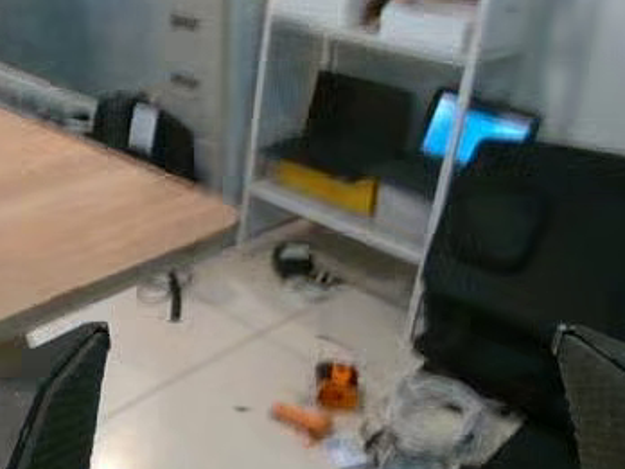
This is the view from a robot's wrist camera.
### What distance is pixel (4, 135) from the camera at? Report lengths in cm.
58.5 centimeters

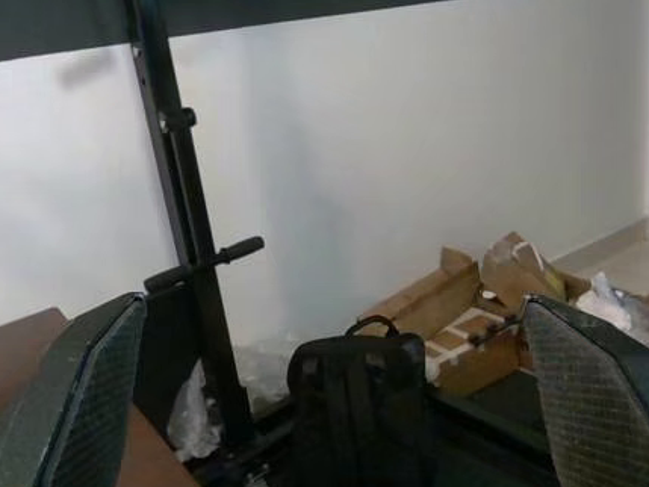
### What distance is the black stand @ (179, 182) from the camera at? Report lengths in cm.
99.2 centimeters

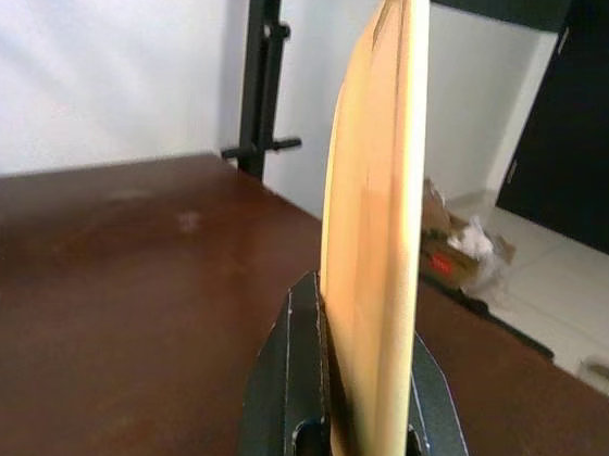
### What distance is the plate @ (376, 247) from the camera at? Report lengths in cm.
6.6 centimeters

